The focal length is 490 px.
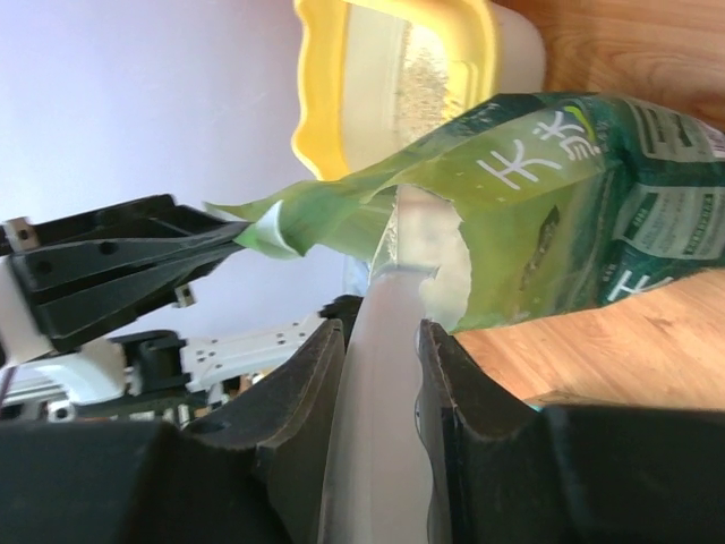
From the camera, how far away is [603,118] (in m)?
0.249

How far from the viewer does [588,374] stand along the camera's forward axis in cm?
44.2

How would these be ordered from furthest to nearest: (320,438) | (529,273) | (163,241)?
(163,241), (529,273), (320,438)

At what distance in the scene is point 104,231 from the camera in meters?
0.288

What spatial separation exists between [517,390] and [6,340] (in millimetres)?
472

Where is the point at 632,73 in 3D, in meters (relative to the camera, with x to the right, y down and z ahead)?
(0.206, -0.151, 0.359)

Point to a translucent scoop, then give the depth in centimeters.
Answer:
(385,375), 12.5 centimeters

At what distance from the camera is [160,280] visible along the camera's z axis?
285 mm

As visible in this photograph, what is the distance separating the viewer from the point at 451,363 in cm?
10.2

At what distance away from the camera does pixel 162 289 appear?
0.319 metres

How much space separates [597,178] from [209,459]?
252 millimetres

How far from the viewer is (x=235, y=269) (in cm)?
96.0

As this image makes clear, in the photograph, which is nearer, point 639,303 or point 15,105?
point 639,303

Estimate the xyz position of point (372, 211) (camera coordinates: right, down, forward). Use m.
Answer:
(0.005, -0.030, 0.239)

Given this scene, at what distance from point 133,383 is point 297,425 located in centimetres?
61.1

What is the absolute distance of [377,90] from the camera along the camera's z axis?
2.353 ft

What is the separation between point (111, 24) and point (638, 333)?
0.758 meters

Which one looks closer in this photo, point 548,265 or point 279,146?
point 548,265
